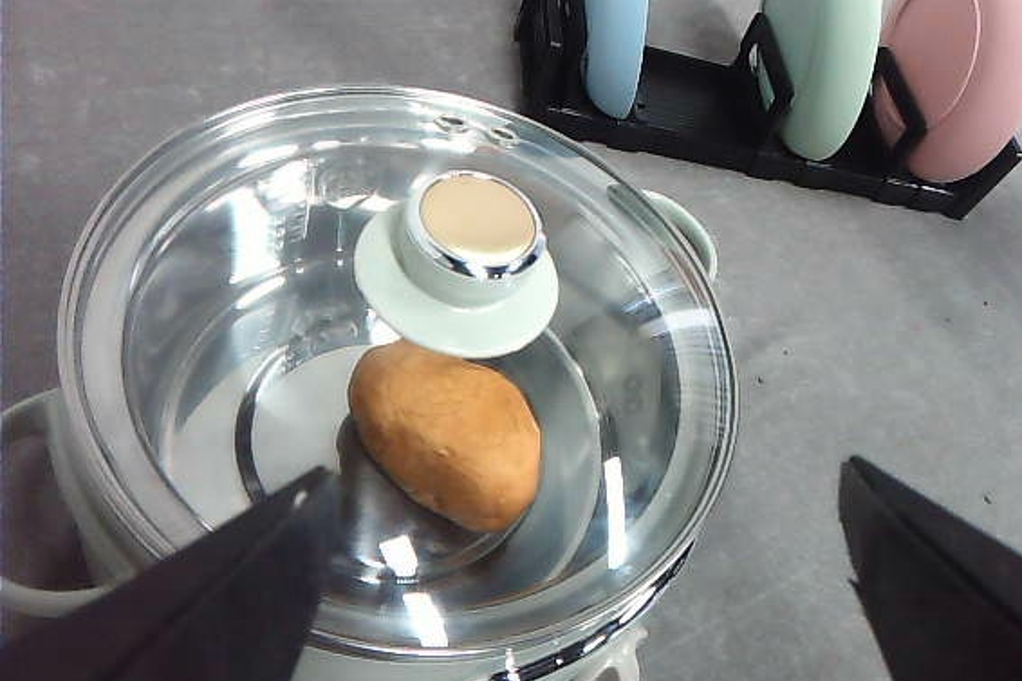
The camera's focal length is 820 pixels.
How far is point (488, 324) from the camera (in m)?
0.274
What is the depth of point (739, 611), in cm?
43.5
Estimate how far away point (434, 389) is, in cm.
33.2
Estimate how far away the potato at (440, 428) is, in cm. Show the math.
True size ≈ 8.6 cm
Endpoints: (351, 384), (538, 478)
Apparent size = sqrt((538 - 351)^2 + (478 - 384)^2) = 209 px
Distance = focal length * true size / apparent size = 820 * 8.6 / 209 = 33.7 cm
